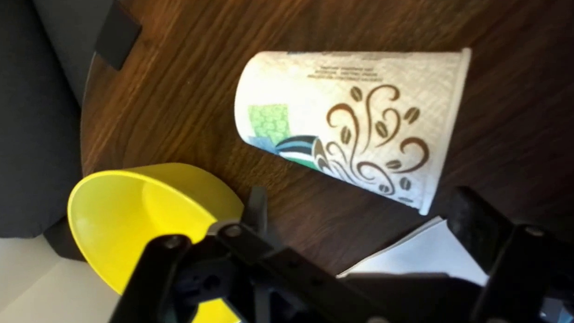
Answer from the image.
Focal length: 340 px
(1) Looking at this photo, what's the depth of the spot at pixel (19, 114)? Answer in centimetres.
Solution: around 114.0 cm
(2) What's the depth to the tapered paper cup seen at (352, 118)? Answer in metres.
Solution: around 0.162 m
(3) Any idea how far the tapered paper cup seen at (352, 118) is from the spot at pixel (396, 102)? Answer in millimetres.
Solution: around 21 mm
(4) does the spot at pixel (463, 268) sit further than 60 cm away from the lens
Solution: no
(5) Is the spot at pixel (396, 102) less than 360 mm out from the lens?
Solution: yes
